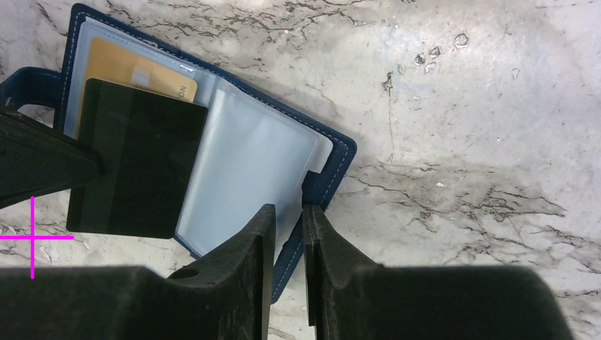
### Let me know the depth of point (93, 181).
Roughly 15.7 cm.

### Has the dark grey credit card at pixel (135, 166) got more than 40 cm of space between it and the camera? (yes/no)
No.

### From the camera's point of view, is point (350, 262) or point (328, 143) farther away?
That's point (328, 143).

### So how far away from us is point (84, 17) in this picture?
Depth: 16.1 cm.

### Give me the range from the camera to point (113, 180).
Its depth is about 16.4 cm.

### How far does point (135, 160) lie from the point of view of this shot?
Depth: 16.3 cm.

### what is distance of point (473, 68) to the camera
14.5 cm.

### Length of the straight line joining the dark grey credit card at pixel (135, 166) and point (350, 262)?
Best guess: 12.9 cm.

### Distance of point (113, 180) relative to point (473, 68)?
They're about 18.1 cm apart.

